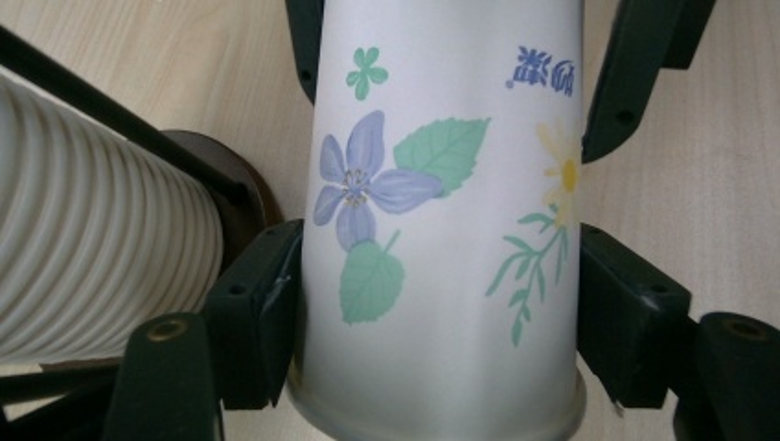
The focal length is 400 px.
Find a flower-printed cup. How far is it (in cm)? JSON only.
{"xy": [435, 359], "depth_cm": 5.0}
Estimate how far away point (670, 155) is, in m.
0.135
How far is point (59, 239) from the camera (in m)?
0.089
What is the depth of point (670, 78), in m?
0.143
